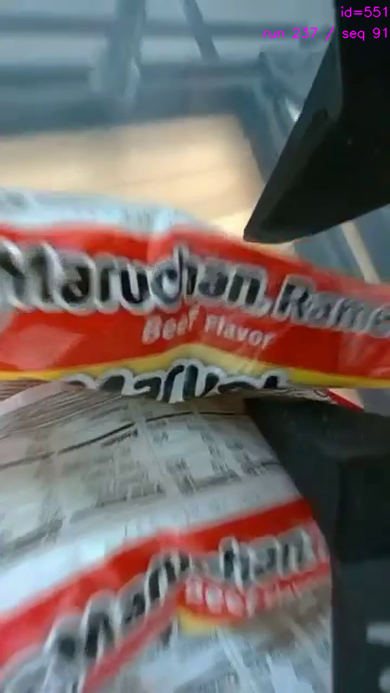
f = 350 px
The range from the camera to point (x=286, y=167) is 7.5 cm.
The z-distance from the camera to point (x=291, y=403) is 9.2 cm.
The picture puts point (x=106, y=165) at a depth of 17.7 cm.
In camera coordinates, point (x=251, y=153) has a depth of 20.4 cm.
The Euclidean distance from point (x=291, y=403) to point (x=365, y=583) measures 5.8 cm.
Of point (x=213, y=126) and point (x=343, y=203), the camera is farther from point (x=213, y=126).
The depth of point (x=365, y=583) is 3.5 cm.
